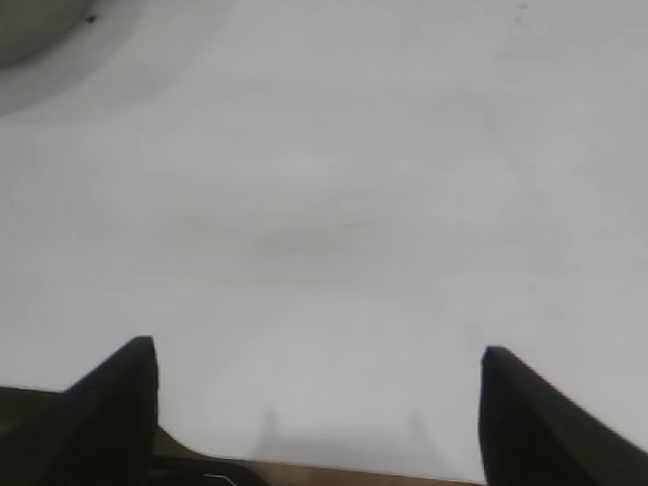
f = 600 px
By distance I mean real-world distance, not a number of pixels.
> how far apart pixel (531, 78) and pixel (52, 4)
The direct distance between pixel (531, 78) and pixel (52, 4) works out to 276 mm.
> Compute the depth of pixel (645, 127) in camera coordinates.
From the look of it, pixel (645, 127) is 340 mm from the camera.
> How far is pixel (27, 266) from me, looking through this camera?
From where the picture was taken, pixel (27, 266) is about 324 mm away.
